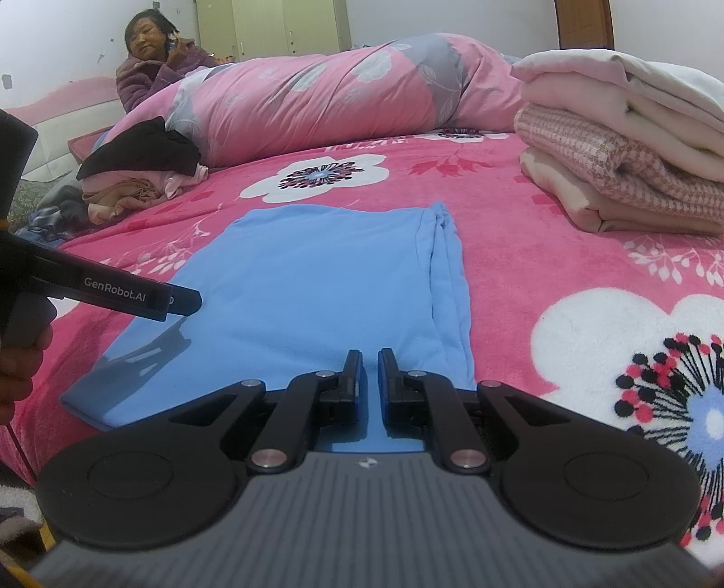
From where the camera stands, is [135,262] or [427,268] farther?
[135,262]

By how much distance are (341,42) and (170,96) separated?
1760 mm

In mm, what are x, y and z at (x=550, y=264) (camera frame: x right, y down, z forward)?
(137, -15, 227)

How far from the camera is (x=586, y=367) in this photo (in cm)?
13.7

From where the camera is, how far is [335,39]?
1800 mm

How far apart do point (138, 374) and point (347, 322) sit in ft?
0.391

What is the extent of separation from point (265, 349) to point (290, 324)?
2.1 cm

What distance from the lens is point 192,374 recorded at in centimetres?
14.7

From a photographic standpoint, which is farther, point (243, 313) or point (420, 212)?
point (420, 212)

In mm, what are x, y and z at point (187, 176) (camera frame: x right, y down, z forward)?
(-379, -225, 611)

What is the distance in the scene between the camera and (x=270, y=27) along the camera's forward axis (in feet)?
5.648

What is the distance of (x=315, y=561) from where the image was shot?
34 millimetres

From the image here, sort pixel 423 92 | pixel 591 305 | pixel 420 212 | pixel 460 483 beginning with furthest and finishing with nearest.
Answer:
pixel 423 92
pixel 420 212
pixel 591 305
pixel 460 483

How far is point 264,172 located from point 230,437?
24.19 inches

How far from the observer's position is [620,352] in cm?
13.7

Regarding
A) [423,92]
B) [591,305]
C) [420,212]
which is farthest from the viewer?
[423,92]

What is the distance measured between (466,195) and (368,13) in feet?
8.036

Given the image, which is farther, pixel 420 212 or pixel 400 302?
pixel 420 212

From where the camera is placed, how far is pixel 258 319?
181mm

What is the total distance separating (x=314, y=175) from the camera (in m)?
0.526

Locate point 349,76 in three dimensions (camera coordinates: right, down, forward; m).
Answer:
(-0.040, -0.443, 0.623)

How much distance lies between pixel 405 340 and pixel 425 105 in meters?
0.668

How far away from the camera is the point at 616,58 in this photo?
0.158m
